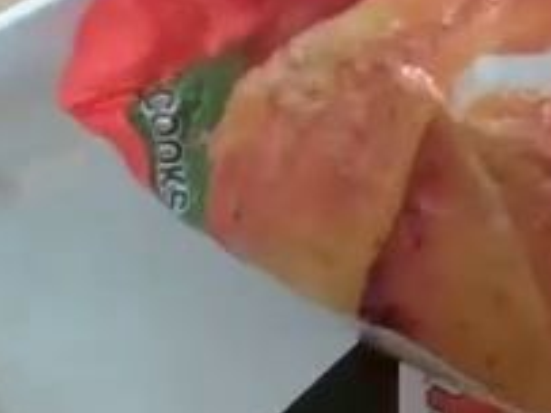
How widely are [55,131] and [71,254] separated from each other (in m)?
0.020

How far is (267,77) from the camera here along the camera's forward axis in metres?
0.085

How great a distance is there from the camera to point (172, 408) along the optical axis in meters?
0.152

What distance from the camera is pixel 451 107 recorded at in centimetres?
7.0

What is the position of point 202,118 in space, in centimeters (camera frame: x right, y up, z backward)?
(-0.7, 0.9, -9.1)

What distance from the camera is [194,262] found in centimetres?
14.7

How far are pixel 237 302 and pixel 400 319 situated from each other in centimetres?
7.2

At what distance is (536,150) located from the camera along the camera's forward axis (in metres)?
0.066

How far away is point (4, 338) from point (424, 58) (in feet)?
0.359

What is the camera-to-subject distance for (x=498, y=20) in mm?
70

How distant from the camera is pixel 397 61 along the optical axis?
0.075m

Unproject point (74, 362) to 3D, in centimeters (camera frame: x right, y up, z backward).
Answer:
(-3.3, -2.7, -15.4)

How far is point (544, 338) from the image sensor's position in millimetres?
69

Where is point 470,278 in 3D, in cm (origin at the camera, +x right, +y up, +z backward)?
(1.7, -0.6, -7.2)

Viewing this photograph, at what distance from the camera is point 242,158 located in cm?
8.7
